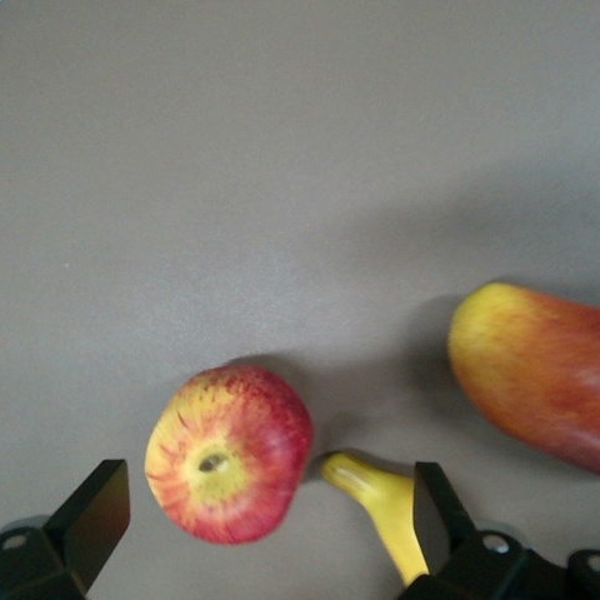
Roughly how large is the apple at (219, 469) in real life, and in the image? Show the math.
Real size ≈ 7.3 cm
Edges: (188, 533), (269, 372)
Apparent size = √((269 - 188)² + (533 - 372)²) = 180 px
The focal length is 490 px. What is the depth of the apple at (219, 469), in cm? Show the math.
Depth = focal length × real size / apparent size = 490 × 7.3 / 180 = 19.9 cm
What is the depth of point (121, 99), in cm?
25.5
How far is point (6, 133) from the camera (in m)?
0.27
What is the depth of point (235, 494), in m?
0.19
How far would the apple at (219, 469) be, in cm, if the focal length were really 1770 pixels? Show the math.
Depth = focal length × real size / apparent size = 1770 × 7.3 / 180 = 71.8 cm
